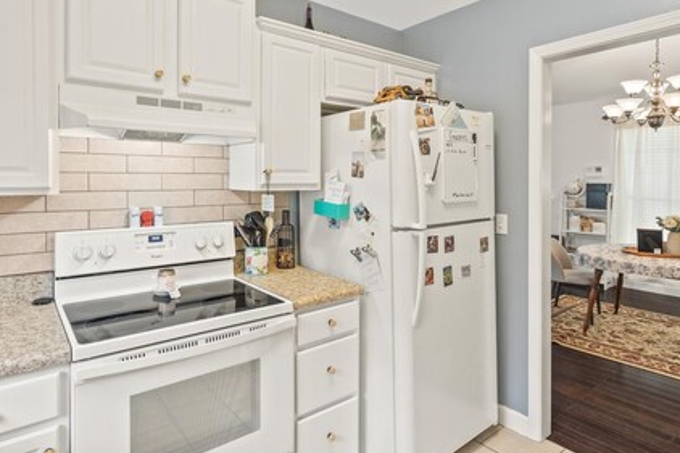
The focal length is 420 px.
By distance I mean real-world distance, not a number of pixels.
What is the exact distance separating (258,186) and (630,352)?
343 cm

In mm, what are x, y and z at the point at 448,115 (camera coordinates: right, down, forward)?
(529, -549, 2021)

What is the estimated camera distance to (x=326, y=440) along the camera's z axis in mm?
2009

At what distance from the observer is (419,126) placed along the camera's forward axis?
6.33ft

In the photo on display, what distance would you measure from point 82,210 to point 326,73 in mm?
1364

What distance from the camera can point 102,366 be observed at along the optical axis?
1.31m

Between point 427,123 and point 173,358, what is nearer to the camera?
point 173,358

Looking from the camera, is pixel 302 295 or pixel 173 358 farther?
pixel 302 295

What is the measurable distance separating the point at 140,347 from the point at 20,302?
72 cm

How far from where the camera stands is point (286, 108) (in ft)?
6.90

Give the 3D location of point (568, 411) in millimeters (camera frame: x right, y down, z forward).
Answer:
(1412, 1131, 2746)

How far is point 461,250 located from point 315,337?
2.83 feet

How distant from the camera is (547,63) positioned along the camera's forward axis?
2285mm

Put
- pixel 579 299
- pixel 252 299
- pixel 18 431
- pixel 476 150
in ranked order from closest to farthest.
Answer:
pixel 18 431 < pixel 252 299 < pixel 476 150 < pixel 579 299

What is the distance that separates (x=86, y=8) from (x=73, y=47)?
156mm

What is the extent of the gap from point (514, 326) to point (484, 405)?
1.53 ft

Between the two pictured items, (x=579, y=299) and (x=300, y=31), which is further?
(x=579, y=299)

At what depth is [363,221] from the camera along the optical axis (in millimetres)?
2081

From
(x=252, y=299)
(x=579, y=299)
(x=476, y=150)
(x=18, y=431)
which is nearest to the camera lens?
(x=18, y=431)

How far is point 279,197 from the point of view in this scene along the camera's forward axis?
250 centimetres

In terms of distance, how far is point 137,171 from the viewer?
1973 millimetres

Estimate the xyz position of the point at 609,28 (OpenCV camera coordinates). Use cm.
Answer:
(132, -97, 199)

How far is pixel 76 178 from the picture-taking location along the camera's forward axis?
1.82 m
